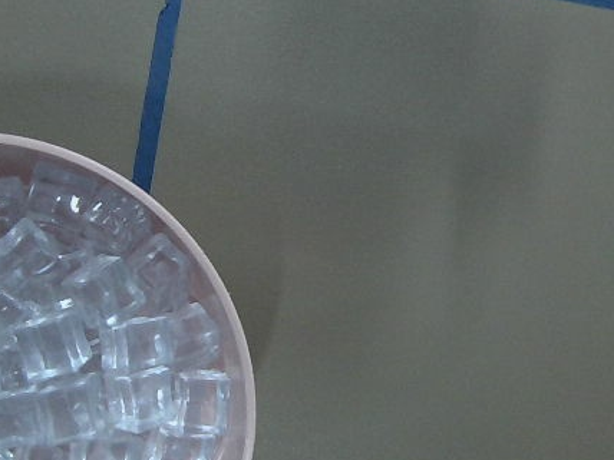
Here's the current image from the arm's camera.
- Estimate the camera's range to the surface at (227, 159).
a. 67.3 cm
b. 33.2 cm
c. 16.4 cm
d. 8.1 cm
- b
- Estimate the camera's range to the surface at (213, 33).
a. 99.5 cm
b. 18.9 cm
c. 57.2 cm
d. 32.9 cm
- d
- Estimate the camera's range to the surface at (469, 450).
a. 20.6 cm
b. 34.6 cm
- b
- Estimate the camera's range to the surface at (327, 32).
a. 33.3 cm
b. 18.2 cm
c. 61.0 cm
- a
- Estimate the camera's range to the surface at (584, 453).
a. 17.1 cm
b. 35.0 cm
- b
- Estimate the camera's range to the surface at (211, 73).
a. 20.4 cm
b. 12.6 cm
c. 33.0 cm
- c
